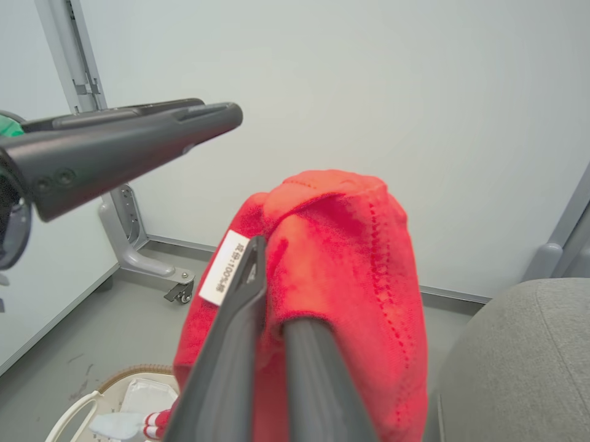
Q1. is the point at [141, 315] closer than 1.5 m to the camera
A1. Yes.

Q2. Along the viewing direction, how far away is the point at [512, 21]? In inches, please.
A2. 17.3 in.

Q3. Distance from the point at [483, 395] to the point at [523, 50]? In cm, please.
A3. 46.5 cm.

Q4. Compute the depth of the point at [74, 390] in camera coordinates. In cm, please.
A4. 52.7 cm.

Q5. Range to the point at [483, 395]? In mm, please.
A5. 332 mm.

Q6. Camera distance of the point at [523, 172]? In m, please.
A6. 0.538 m.

